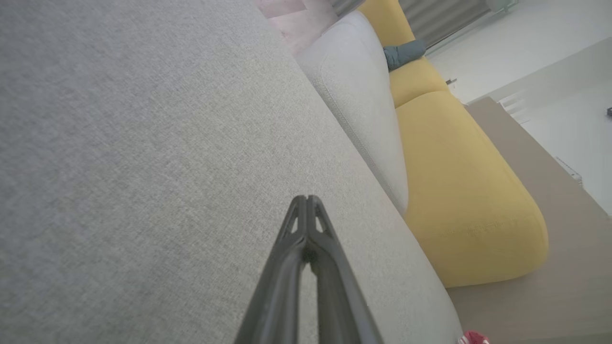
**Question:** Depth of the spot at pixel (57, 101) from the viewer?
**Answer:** Looks like 108 mm.

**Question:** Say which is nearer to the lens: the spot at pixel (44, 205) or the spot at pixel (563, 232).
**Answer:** The spot at pixel (44, 205), I think.

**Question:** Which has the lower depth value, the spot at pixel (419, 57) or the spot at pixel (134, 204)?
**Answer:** The spot at pixel (134, 204) is the nearer one.

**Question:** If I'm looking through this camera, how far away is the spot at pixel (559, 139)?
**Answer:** It's 1307 mm away.

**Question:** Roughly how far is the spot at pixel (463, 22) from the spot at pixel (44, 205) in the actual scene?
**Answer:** About 3991 mm.

